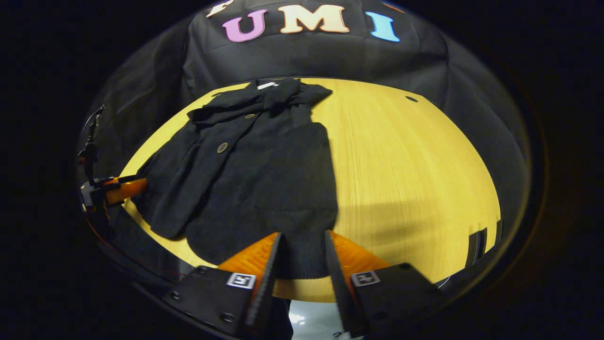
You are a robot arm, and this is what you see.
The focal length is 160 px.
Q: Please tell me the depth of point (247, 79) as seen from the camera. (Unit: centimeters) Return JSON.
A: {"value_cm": 71.0}
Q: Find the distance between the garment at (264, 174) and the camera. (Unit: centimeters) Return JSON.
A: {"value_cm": 19.0}
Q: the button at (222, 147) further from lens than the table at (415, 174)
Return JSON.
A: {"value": true}
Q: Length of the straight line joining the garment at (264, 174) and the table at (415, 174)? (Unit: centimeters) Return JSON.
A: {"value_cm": 21.4}
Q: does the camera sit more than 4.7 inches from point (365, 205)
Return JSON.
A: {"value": true}
